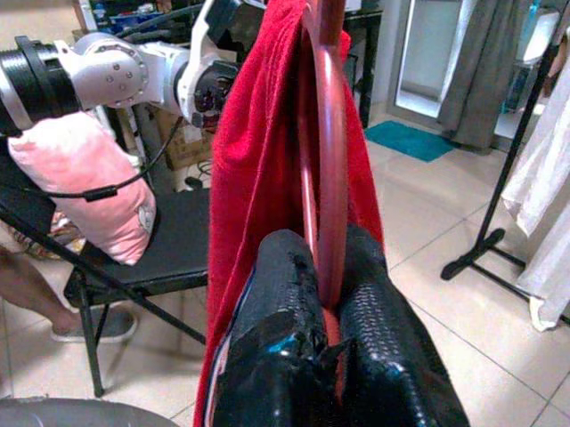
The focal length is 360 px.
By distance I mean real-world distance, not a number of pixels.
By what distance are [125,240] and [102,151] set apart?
8.42 inches

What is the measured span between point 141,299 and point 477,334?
0.913m

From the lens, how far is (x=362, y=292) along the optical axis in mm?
63

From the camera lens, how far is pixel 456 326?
1.034 meters

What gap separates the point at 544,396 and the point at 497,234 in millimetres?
538

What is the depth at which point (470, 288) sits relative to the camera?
113.1 cm

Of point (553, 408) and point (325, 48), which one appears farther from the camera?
point (553, 408)

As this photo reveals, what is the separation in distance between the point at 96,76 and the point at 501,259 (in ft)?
4.304

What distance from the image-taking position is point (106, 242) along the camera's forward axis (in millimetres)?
829

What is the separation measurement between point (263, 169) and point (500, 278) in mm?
1243

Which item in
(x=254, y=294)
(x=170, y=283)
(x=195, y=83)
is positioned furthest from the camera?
(x=170, y=283)

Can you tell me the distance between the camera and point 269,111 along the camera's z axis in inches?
4.49

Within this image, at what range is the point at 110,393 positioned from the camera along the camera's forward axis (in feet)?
3.148

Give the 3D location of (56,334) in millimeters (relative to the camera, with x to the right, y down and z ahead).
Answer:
(-715, 389, 1108)

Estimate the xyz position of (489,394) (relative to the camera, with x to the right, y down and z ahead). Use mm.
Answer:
(510, 466, 898)

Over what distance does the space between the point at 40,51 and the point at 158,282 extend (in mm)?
612

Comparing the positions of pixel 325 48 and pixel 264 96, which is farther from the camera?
pixel 264 96

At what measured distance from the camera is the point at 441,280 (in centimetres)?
116.4

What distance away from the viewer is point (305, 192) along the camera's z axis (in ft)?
0.316

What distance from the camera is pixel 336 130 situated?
0.060m

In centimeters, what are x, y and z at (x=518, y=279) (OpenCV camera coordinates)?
(72.0, 21.9, 110.5)

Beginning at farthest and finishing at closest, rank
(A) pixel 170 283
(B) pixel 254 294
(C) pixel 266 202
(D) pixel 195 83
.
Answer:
(A) pixel 170 283 > (D) pixel 195 83 > (C) pixel 266 202 > (B) pixel 254 294

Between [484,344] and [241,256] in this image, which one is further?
[484,344]
